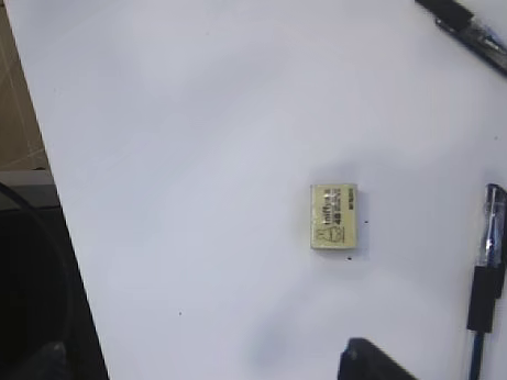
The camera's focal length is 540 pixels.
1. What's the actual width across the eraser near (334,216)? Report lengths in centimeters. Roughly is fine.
2 centimeters
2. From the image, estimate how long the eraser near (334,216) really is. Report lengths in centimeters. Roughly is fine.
3 centimeters
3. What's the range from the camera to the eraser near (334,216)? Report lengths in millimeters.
262 millimeters
